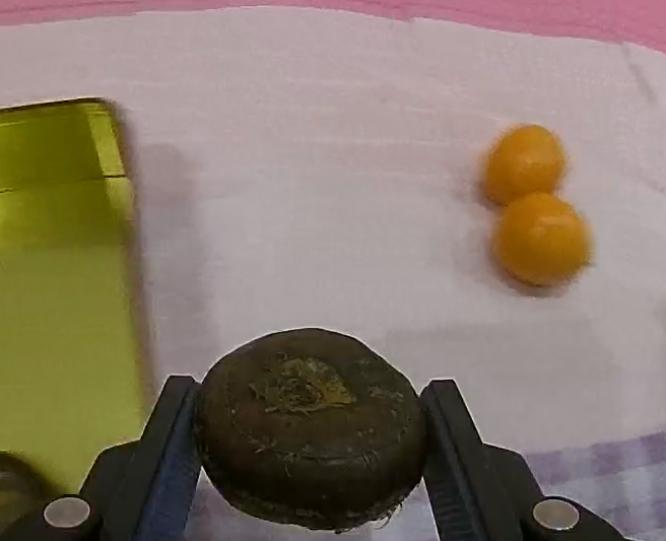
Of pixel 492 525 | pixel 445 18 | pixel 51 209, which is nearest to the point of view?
pixel 492 525

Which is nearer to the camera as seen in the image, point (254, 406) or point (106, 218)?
point (254, 406)

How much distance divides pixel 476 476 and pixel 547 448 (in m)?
0.146

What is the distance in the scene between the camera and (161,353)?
218mm

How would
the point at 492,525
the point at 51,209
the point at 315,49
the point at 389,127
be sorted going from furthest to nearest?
the point at 315,49 → the point at 389,127 → the point at 51,209 → the point at 492,525

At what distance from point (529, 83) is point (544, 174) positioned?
3.62 inches

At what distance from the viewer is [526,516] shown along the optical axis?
0.252 feet

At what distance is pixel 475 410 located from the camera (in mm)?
219

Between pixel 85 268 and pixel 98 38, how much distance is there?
0.476 ft

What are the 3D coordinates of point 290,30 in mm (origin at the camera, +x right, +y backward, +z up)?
(-22, -313, 127)

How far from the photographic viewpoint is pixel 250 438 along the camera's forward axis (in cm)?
9.8

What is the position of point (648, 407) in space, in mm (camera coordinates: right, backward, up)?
(127, -226, -57)

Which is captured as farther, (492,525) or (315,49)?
(315,49)

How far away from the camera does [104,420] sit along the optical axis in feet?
0.657

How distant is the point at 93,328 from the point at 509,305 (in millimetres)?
160

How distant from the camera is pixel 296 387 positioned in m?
0.103

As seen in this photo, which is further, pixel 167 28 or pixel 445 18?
pixel 445 18

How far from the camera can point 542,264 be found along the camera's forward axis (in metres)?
0.231

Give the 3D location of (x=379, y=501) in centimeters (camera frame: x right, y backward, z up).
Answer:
(0.8, -9.8, -3.8)

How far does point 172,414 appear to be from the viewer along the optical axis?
0.331 feet

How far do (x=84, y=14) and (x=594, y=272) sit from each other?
29.6 centimetres

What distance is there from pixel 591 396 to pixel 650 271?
0.073 m

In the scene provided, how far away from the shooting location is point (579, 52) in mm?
339
